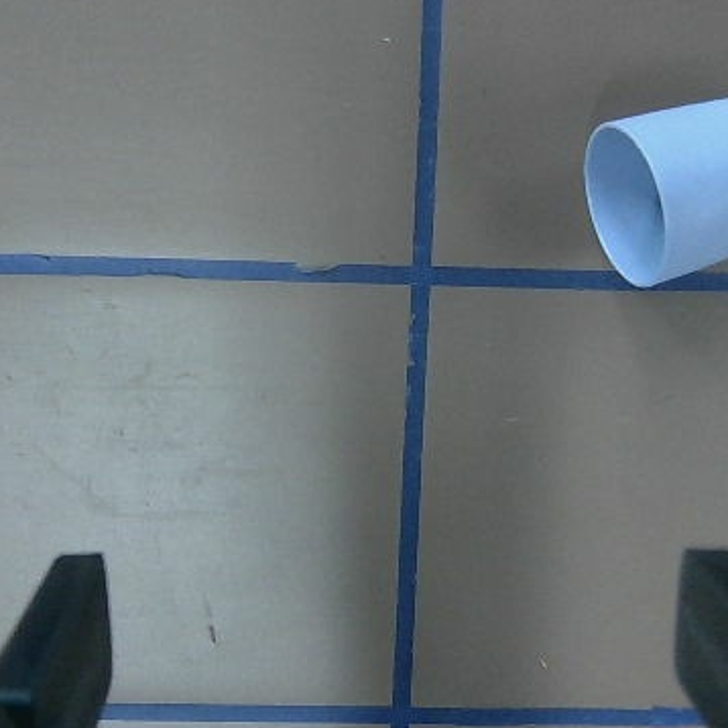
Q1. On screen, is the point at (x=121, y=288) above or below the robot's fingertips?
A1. above

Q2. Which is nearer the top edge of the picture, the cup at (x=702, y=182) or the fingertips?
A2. the cup at (x=702, y=182)

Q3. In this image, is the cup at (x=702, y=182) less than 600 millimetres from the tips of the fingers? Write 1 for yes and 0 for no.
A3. 1

